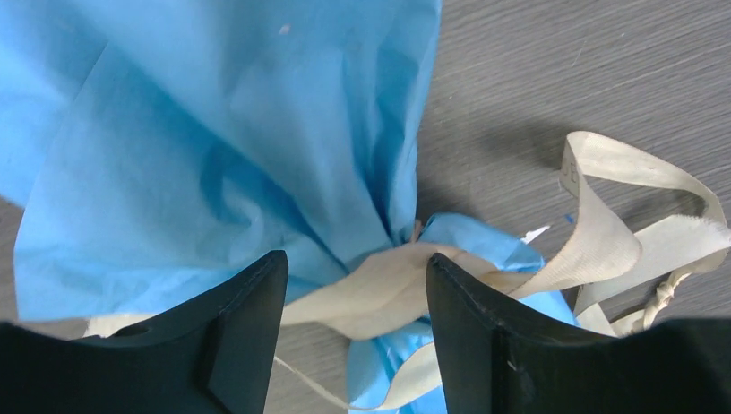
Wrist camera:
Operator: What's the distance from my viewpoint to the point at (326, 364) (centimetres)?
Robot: 24.2 cm.
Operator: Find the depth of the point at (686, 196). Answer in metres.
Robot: 0.231 m.
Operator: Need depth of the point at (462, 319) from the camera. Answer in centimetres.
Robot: 9.3 cm.
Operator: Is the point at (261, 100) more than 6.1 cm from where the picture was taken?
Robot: Yes.
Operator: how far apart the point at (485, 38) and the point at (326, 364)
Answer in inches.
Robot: 8.1 in.
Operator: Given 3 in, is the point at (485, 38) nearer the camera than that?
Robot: No.
